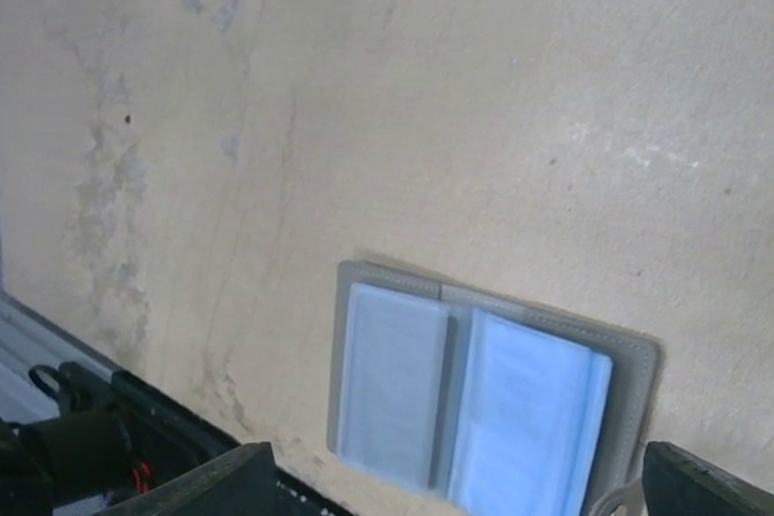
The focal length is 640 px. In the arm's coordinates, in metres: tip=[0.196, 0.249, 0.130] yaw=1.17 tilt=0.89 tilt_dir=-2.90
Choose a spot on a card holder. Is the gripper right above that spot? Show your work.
Card holder: at (491, 390)
Spot straight below the gripper: (643, 385)
Gap right in the picture ≈ -0.064 m
Gap up in the picture ≈ -0.008 m
Picture right, in the arm's axes = (cos(yaw), sin(yaw)) = (cos(1.17), sin(1.17)) = (0.390, 0.921)
Picture up, in the arm's axes = (-sin(yaw), cos(yaw)) = (-0.921, 0.390)
Move = gap right · picture right + gap up · picture up = -0.064 · (0.390, 0.921) + (-0.008) · (-0.921, 0.390) = (-0.018, -0.062) m
Target = tip + move = (0.196, 0.249) + (-0.018, -0.062) = (0.178, 0.187) m
Distance to move = √((-0.018)² + (-0.062)²) = 0.065 m
Lined up (within 0.02 m)? 0.065 ≥ 0.02, so no
